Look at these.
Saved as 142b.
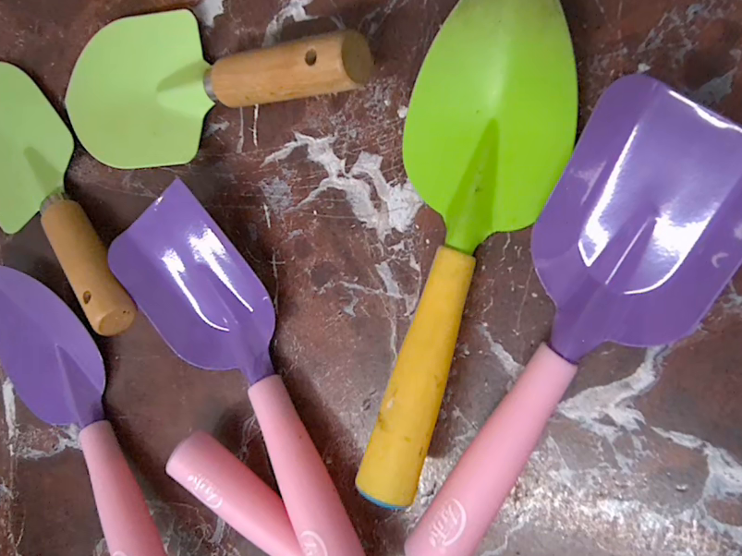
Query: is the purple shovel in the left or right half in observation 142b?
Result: left
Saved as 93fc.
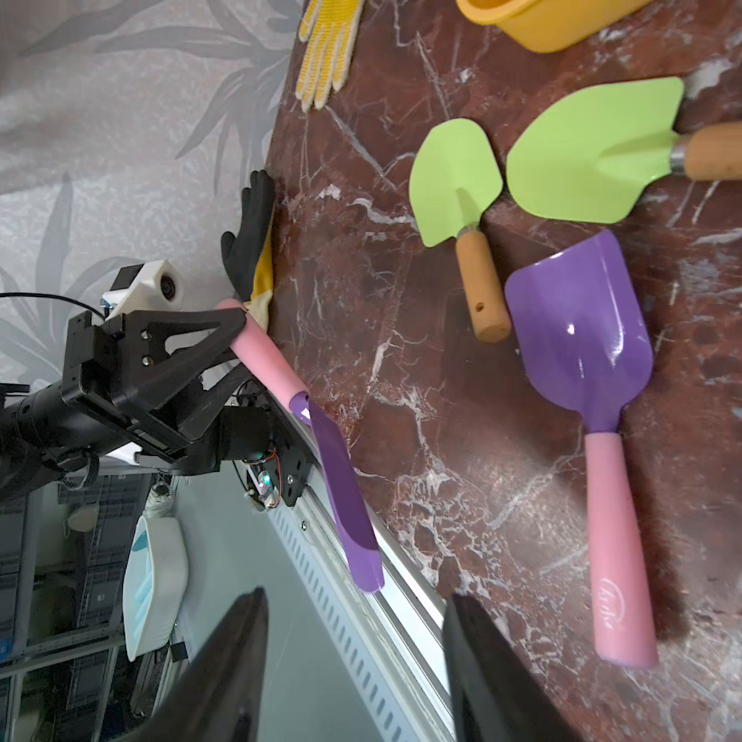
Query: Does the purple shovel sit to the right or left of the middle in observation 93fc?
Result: right
